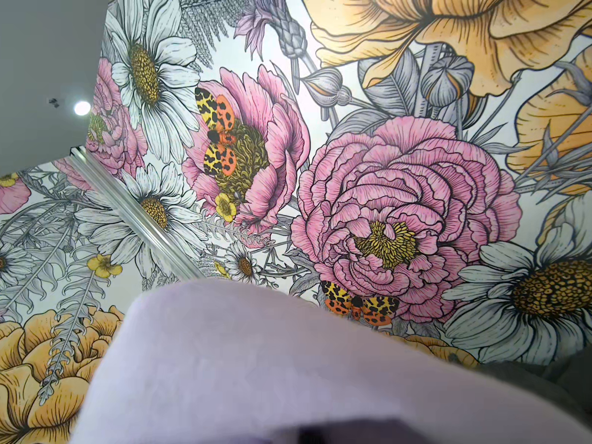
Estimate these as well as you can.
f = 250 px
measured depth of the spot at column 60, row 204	57.1 cm
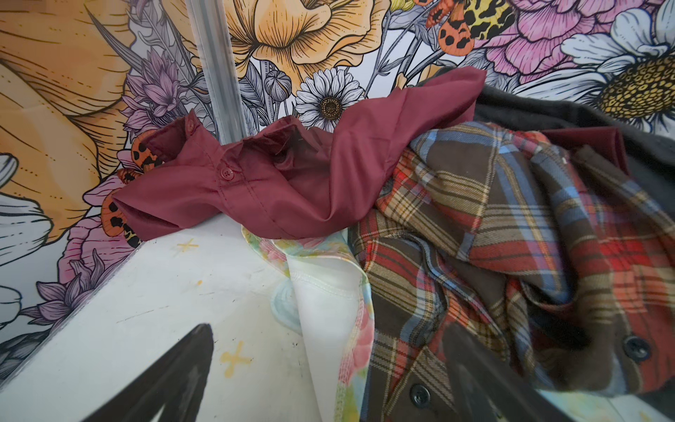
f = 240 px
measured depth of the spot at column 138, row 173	30.6 cm
